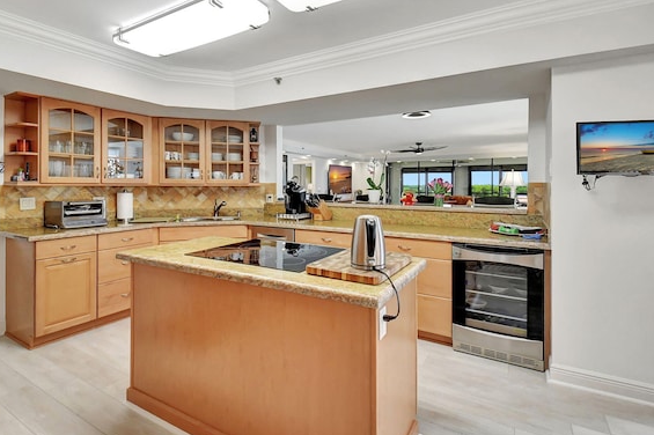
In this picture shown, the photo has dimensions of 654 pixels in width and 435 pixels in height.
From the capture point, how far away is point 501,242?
2.61m

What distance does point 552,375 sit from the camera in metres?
2.41

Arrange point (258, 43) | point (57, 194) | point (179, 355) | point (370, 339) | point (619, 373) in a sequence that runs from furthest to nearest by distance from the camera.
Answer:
point (57, 194)
point (258, 43)
point (619, 373)
point (179, 355)
point (370, 339)

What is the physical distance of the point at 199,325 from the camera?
71.6 inches

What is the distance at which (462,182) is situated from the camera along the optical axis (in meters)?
13.2

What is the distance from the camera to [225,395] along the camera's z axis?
1.74 meters

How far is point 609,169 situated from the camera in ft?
6.84

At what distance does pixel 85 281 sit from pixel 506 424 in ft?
10.8

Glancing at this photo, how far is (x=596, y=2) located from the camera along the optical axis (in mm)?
2063

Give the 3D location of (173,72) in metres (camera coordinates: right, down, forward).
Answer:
(-1.48, -1.40, 3.37)

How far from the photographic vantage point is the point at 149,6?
2245 millimetres

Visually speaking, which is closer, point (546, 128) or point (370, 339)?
point (370, 339)

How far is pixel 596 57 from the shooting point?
2.16 meters

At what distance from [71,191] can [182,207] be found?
1.14 m

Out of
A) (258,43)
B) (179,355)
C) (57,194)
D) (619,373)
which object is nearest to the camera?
(179,355)

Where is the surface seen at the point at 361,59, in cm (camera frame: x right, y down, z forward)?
(28, -128, 284)

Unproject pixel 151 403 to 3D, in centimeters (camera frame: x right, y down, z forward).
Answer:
(-99, 104, 202)

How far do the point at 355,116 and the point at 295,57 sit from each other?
115 centimetres

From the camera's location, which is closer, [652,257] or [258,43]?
[652,257]

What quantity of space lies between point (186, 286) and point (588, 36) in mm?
2696

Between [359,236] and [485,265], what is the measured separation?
1668 mm

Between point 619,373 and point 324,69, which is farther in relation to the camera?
point 324,69

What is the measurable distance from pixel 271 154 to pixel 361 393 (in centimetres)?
366
